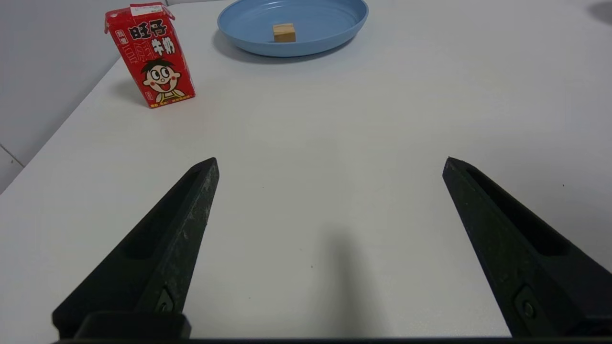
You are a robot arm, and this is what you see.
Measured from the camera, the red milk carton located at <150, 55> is 28 cm away.
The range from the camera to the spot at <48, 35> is 31 cm.
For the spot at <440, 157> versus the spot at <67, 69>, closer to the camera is the spot at <440, 157>.
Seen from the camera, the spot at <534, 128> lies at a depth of 26 cm.
